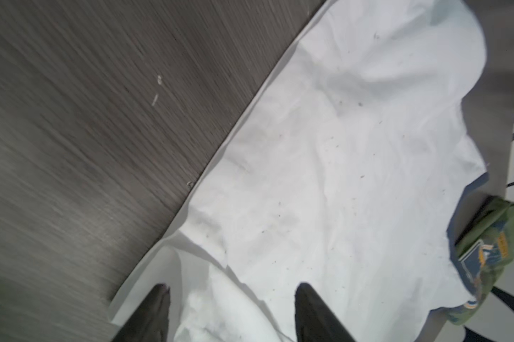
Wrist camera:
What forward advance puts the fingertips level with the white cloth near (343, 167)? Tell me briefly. 0.149m from the fingertips.
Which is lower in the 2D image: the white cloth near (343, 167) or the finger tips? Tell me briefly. The finger tips are lower in the 2D image.
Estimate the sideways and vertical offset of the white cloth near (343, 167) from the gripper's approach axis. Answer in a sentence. The gripper should go 0.118m right and 0.021m down.
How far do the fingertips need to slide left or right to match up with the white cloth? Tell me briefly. Roughly 0.118m right for the white cloth.
